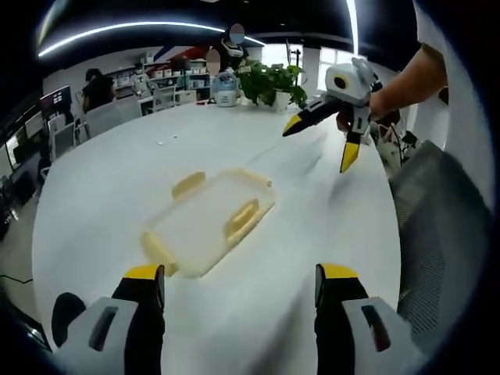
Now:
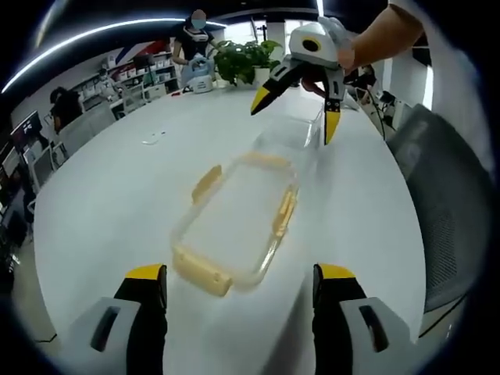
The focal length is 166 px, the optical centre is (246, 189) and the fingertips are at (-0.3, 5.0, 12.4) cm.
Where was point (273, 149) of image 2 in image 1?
[263, 168]
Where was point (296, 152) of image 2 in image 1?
[284, 174]
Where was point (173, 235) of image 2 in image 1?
[147, 224]
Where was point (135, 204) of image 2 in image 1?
[130, 191]
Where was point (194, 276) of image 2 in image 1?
[152, 256]
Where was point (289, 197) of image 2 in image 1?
[250, 209]
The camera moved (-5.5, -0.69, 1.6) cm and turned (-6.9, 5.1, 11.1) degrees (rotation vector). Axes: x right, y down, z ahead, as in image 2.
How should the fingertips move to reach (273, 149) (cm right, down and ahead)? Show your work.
In image 1: (263, 168)
Lens distortion: small
With the camera's turn undone = (263, 168) rotated by (6.9, -5.1, -11.1) degrees = (242, 146)
Disparity in x = 242 - 273 = -31 px
Pixels from centre = 242 - 246 = -4 px
Depth = (focal length * move right - pixels from centre * move ahead) / disparity = (166 * (-5.5) - (-4) * 1.6) / (-31) = (-913 - (-6.4)) / (-31) = -906.6 / (-31) = 29.2 cm
Right of the camera ≈ 4.9 cm
Down from the camera ≈ -7.3 cm
Offset = (right, down, depth) - fingertips = (4.9, -7.3, 29.2) - (-0.3, 5.0, 12.4) = (5.2, -12.3, 16.8) cm
Between the fingers? no
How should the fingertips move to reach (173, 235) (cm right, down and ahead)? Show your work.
In image 1: (147, 224)
Lens distortion: too large to triangulate
Depth by eye ≈ 17.4 cm
Right of the camera ≈ -8.5 cm
Down from the camera ≈ 5.3 cm
Offset = (right, down, depth) - fingertips = (-8.5, 5.3, 17.4) - (-0.3, 5.0, 12.4) = (-8.2, 0.3, 5.0) cm
Between the fingers? no
